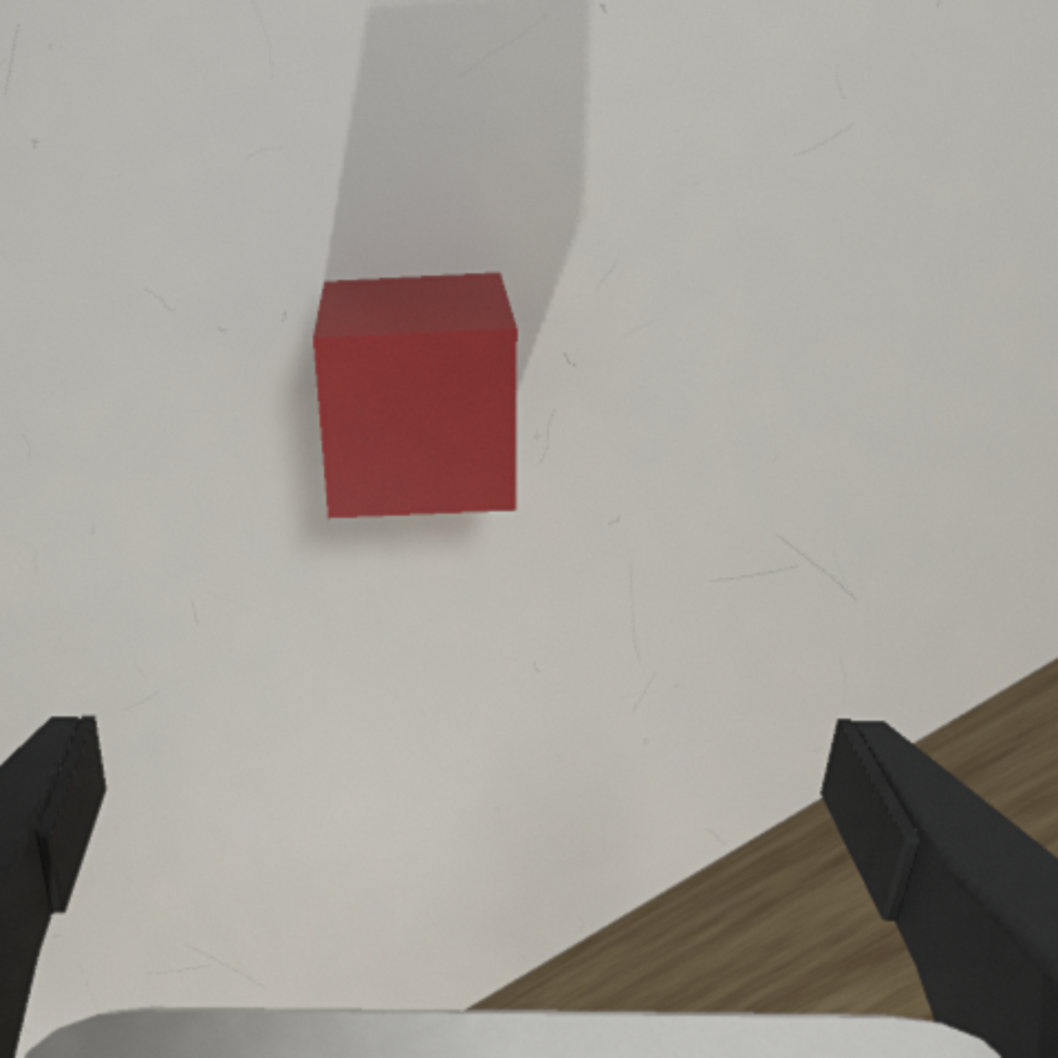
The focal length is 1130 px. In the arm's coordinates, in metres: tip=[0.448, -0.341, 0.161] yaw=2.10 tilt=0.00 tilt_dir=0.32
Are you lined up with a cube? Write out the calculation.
Cube: pixel (417, 395)
Going straight down, the gripper lands at: (436, 439)
Offset right in the picture ~ -0.005 m
Offset up in the picture ~ 0.011 m
Picture right, in the arm's axes = (cos(yaw), sin(yaw)) = (cos(2.10), sin(2.10)) = (-0.505, 0.863)
Picture up, in the arm's axes = (-sin(yaw), cos(yaw)) = (-0.863, -0.505)
Move = offset right * picture right + offset up * picture up = -0.005 * (-0.505, 0.863) + 0.011 * (-0.863, -0.505) = (-0.007, -0.010) m
New position = tip + move = (0.448, -0.341) + (-0.007, -0.010) = (0.441, -0.351) m
Length of the move = sqrt((-0.007)**2 + (-0.010)**2) = 0.012 m
Lined up (within 0.02 m)? 0.012 < 0.02, so yes
